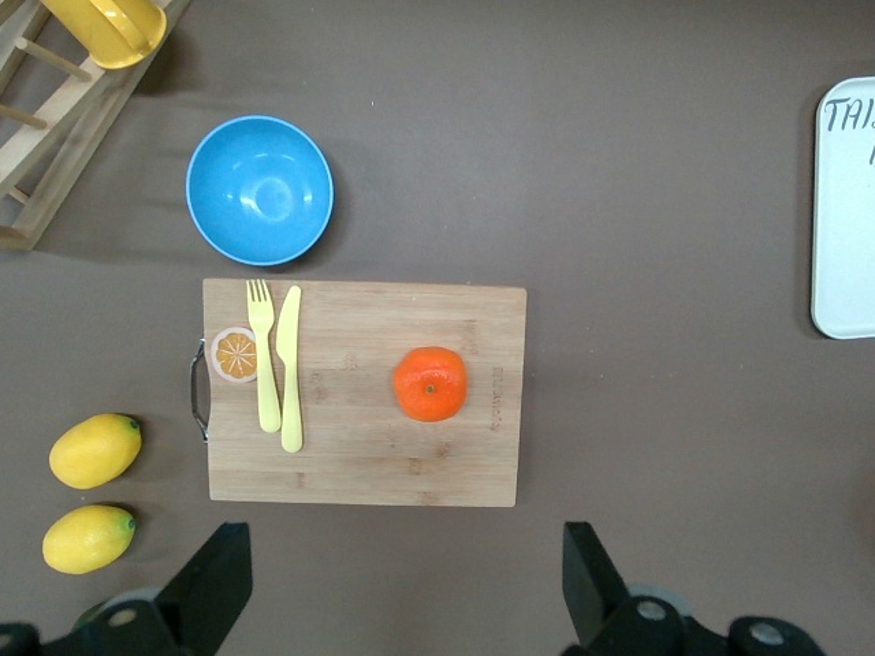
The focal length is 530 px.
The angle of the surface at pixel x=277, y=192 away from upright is 85°.
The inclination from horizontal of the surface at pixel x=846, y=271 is 3°.
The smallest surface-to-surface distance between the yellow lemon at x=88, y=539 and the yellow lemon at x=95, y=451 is 3.0 centimeters.
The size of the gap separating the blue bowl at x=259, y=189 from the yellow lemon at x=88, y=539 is 28.7 centimeters.
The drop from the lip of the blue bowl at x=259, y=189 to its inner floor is 4.2 centimeters.
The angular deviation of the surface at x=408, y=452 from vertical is 89°.
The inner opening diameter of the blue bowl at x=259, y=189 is 12.2 centimeters.
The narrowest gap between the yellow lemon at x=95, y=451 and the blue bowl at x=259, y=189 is 19.6 centimeters.
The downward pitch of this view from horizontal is 83°.
